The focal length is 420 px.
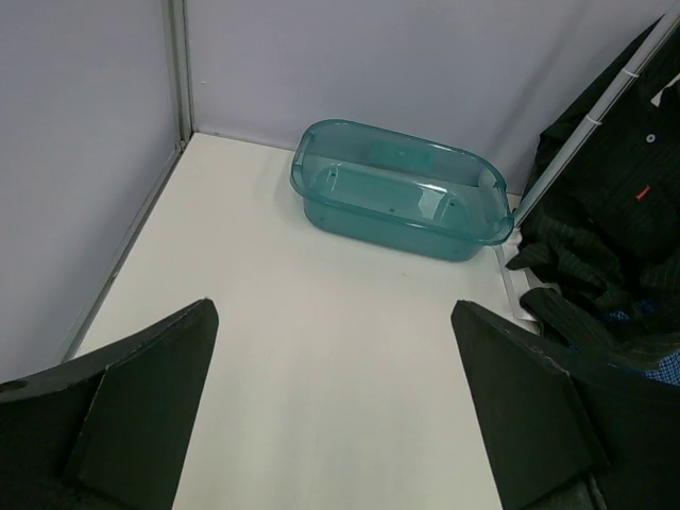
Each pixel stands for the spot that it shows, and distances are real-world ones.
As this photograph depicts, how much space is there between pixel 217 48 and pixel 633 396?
0.783 m

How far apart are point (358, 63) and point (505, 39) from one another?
0.791ft

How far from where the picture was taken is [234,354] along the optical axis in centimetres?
50.7

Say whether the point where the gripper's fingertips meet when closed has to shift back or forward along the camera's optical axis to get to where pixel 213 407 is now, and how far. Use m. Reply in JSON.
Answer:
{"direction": "forward", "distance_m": 0.311}

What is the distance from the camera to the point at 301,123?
0.800 metres

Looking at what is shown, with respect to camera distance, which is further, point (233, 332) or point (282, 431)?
point (233, 332)

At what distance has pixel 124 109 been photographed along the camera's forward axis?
56.5 cm

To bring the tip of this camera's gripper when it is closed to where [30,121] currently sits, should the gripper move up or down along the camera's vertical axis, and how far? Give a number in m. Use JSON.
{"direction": "up", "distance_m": 0.149}

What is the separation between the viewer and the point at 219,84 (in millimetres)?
747

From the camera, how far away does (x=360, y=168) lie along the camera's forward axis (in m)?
0.813

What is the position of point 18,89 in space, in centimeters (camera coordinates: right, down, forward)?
(-28.9, -15.2, 36.7)

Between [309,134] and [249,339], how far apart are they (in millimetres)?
378

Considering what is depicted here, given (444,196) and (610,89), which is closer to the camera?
(610,89)

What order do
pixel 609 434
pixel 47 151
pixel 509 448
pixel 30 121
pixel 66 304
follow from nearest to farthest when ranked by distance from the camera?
pixel 609 434
pixel 509 448
pixel 30 121
pixel 47 151
pixel 66 304

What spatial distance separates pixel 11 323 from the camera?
0.411m

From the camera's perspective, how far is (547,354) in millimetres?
93

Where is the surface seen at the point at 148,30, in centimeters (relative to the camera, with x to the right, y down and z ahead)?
(-27.9, -33.0, 59.1)

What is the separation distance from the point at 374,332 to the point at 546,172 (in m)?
0.364

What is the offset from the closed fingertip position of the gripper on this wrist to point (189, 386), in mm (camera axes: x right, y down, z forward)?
(-43, 19, -26)

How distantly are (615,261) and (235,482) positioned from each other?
60.6 cm

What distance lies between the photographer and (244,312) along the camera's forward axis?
55.0 centimetres

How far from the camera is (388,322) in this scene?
58.4 centimetres

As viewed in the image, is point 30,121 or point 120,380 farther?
point 30,121

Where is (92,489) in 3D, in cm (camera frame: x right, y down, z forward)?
(-4.6, 4.3, 7.6)

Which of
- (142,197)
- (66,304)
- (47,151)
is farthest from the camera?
(142,197)

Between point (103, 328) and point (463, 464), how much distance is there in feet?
1.490

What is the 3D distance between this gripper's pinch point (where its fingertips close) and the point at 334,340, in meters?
0.408
